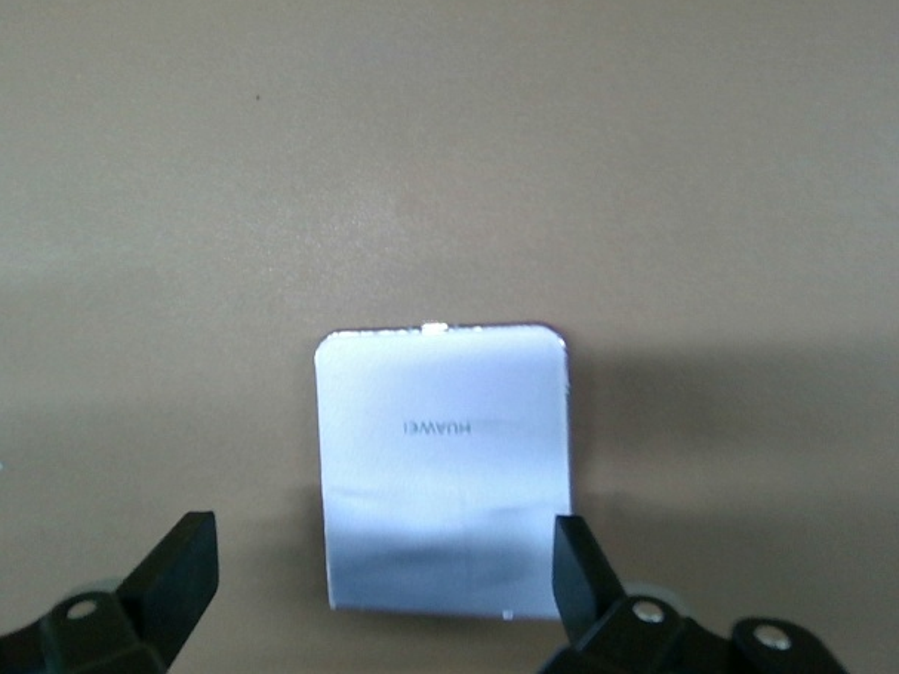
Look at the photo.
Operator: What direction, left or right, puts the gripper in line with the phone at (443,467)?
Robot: Right!
